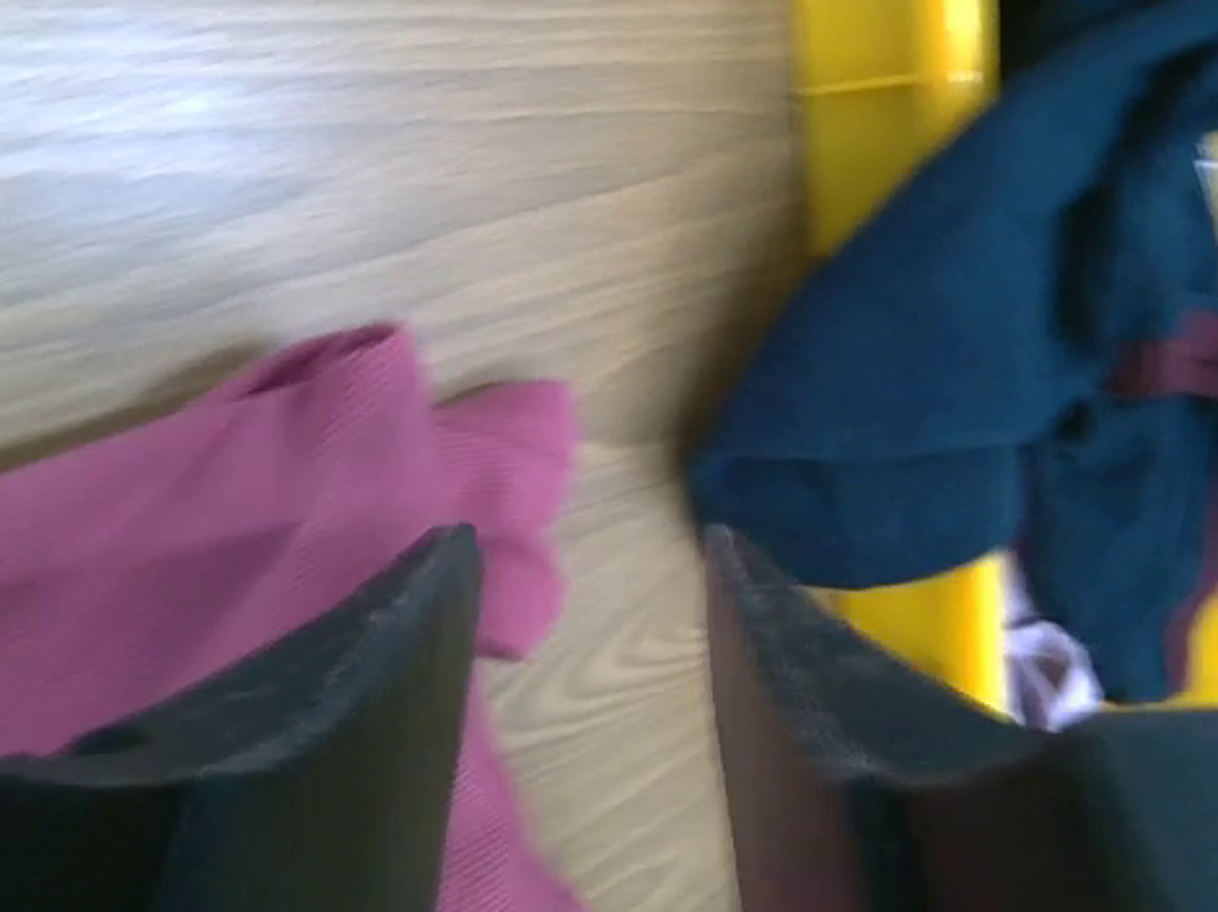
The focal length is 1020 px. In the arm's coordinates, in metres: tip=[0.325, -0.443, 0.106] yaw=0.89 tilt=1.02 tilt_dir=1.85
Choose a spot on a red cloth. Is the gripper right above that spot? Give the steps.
Red cloth: at (3, 615)
Going straight down, the gripper lands at: (413, 504)
Offset right in the picture ≈ -0.061 m
Offset up in the picture ≈ -0.015 m
Picture right, in the arm's axes = (cos(yaw), sin(yaw)) = (cos(0.89), sin(0.89)) = (0.629, 0.777)
Picture up, in the arm's axes = (-sin(yaw), cos(yaw)) = (-0.777, 0.629)
Move = offset right · picture right + offset up · picture up = -0.061 · (0.629, 0.777) + (-0.015) · (-0.777, 0.629) = (-0.027, -0.057) m
New position = tip + move = (0.325, -0.443) + (-0.027, -0.057) = (0.298, -0.500) m
Length of the move = √((-0.027)² + (-0.057)²) = 0.063 m
Lined up (within 0.02 m)? 0.063 ≥ 0.02, so no
